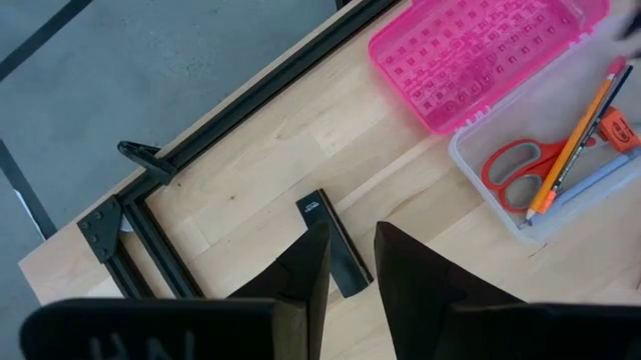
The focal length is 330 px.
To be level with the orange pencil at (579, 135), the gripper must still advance 24 cm.
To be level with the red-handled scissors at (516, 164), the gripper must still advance 24 cm.
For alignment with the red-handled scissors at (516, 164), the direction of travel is right.
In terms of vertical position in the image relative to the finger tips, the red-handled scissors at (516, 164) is further up.
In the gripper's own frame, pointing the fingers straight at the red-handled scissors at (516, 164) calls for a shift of 20 cm to the right and 5 cm down.
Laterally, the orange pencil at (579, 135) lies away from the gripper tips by 26 cm to the right.
